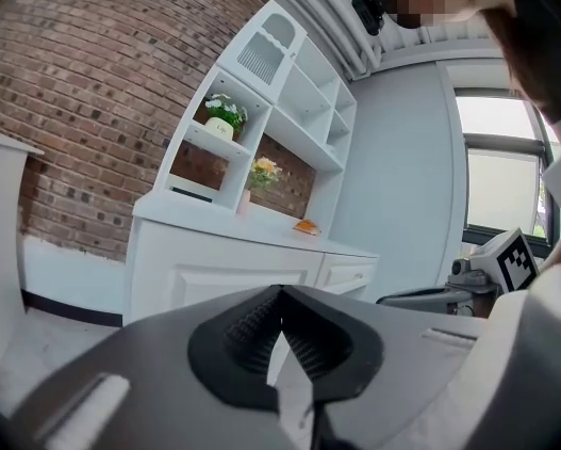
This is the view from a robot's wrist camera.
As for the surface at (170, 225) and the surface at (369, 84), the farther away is the surface at (369, 84).
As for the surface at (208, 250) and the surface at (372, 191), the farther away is the surface at (372, 191).
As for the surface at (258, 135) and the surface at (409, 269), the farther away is the surface at (409, 269).
